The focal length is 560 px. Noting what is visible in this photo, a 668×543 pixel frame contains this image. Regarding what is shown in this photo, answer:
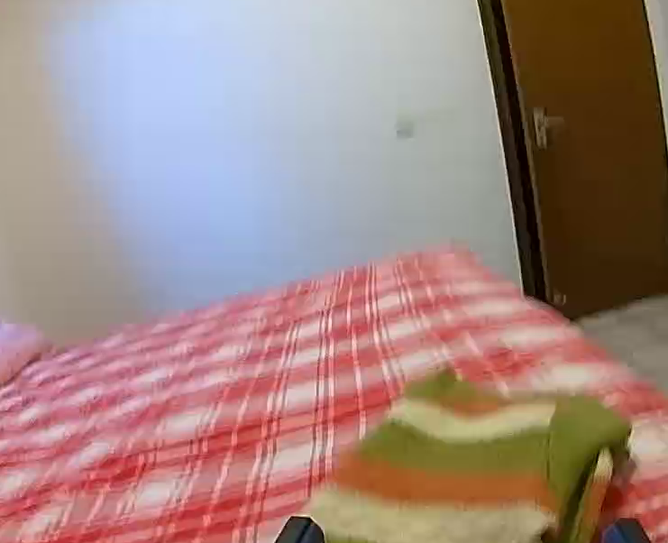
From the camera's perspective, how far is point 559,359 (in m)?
0.629

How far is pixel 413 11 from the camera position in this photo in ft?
7.805

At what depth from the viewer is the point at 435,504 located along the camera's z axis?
0.350 m

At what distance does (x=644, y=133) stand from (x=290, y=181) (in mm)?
1722

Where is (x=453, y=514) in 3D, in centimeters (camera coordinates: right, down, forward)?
(7.6, 15.9, 33.4)

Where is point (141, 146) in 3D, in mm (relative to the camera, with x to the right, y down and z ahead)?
(-899, -594, 2413)

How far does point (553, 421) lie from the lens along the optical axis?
0.379 metres

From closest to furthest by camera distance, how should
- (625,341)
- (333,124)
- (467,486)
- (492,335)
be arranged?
(467,486) → (492,335) → (625,341) → (333,124)

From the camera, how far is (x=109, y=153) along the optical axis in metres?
2.404

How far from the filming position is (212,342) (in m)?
1.179

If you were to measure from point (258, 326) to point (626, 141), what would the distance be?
2.105m

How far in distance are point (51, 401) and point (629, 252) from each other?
253.7 centimetres

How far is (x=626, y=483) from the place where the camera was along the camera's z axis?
36.4 centimetres

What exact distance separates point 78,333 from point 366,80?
1.765m

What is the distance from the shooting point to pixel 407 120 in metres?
2.462

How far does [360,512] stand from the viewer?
1.199 ft

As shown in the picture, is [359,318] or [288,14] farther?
[288,14]

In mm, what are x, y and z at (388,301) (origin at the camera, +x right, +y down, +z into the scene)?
(108, 60, 1100)

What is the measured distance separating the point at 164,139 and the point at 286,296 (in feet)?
4.411

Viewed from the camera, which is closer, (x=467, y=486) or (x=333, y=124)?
(x=467, y=486)

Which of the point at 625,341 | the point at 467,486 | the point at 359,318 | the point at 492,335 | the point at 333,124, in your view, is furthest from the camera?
the point at 333,124

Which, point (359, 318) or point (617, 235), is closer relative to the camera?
point (359, 318)

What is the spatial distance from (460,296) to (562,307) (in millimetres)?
1692
